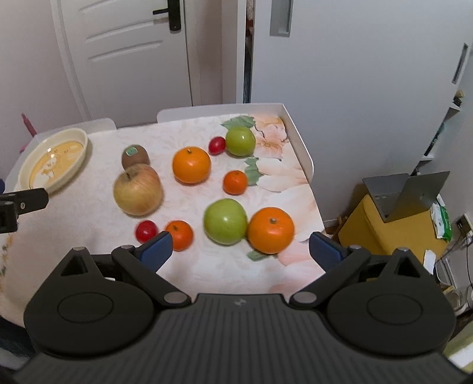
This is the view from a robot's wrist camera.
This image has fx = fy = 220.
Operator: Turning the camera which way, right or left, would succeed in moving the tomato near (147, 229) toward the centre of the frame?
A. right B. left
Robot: B. left
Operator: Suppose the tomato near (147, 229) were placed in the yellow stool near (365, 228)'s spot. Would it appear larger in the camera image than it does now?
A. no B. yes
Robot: A. no
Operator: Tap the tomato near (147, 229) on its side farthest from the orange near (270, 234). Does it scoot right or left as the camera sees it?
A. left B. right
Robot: B. right
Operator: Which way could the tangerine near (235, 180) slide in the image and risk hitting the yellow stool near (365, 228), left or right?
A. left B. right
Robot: B. right
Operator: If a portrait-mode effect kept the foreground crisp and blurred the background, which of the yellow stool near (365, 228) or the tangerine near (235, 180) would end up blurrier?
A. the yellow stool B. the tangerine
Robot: A. the yellow stool
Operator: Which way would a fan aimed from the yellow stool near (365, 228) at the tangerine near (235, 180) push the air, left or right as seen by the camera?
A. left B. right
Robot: A. left
